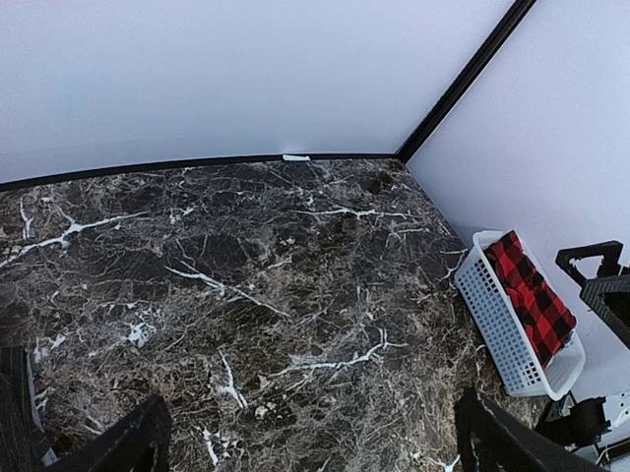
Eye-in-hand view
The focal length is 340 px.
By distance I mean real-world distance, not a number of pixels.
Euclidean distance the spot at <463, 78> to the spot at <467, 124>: 11.9 centimetres
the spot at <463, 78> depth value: 71.3 centimetres
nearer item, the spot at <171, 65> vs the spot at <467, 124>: The spot at <171, 65>
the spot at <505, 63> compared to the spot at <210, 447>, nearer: The spot at <210, 447>
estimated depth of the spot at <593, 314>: 56.8 centimetres
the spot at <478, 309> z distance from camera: 57.1 centimetres
